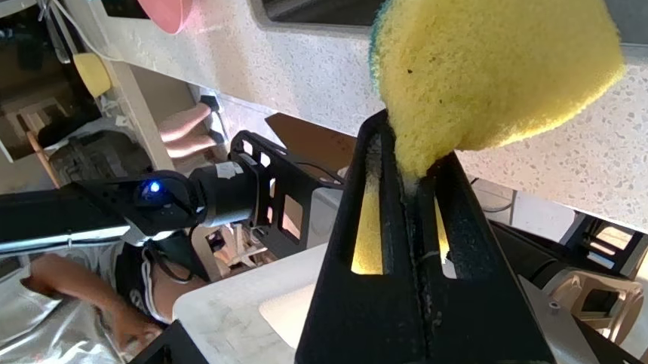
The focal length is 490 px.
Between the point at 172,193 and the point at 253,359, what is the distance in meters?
0.349

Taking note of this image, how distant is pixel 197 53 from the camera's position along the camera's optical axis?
27.13 inches

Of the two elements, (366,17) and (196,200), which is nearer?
(366,17)

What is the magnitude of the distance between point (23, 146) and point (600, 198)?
58.06 inches

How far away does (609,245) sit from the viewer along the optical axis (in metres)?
0.829

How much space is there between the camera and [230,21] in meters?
0.553

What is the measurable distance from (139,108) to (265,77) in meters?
0.886

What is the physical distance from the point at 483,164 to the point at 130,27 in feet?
2.595

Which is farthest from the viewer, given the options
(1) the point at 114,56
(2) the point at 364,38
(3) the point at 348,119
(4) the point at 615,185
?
(1) the point at 114,56

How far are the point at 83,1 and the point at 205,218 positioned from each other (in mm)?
732

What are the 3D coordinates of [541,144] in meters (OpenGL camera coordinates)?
(0.133, 0.023, -0.285)

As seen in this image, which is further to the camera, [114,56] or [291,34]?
[114,56]

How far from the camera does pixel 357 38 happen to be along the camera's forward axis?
382 millimetres

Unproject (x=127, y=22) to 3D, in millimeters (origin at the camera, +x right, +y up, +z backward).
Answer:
(-362, 298, -896)

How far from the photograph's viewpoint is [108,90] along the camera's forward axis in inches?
53.32

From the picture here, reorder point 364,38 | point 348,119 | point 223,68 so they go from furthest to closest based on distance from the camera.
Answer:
point 223,68
point 348,119
point 364,38

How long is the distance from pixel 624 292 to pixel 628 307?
4.8 cm

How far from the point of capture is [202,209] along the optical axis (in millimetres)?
666

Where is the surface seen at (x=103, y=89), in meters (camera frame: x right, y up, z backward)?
(-0.605, 0.259, -1.352)

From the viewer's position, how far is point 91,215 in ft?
1.849

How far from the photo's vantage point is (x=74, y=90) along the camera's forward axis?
1385 mm

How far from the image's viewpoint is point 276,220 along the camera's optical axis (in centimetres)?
70.5

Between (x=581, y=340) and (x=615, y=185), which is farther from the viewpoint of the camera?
(x=581, y=340)
